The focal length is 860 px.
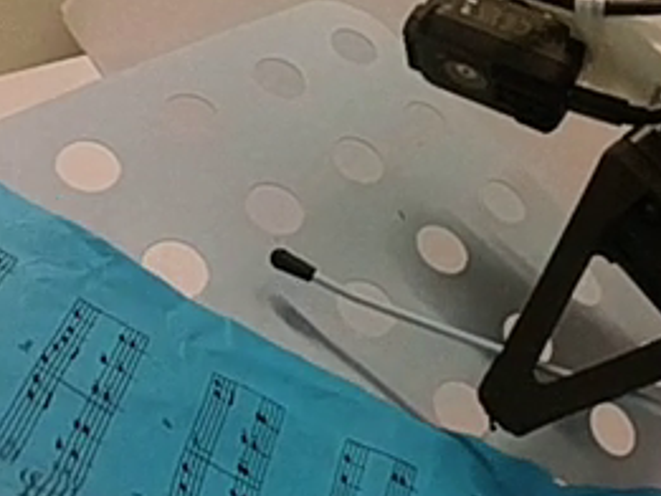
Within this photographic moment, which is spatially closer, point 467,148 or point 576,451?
point 576,451

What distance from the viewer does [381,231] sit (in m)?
0.285

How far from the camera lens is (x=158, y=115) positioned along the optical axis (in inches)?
10.63

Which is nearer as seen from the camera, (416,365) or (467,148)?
(416,365)

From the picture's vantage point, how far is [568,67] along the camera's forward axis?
0.235m

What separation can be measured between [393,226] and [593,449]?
99 mm

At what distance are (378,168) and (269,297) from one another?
0.074 m

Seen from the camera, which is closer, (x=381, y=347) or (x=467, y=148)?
(x=381, y=347)

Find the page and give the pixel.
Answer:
[219,489]

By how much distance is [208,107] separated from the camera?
0.281 metres

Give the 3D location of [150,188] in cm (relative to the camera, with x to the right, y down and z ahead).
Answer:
(-5.4, -1.7, 25.5)

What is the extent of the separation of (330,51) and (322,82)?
0.017 metres

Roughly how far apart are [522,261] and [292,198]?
3.56 inches

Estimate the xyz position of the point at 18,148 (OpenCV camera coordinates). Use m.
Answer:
(-0.092, -0.028, 0.241)

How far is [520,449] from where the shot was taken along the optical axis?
0.251 meters

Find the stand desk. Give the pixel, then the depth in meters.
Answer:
(345,173), 0.293 meters

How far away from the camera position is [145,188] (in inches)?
10.01

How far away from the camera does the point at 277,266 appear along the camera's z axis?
0.259 m

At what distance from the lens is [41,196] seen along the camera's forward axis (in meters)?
0.236
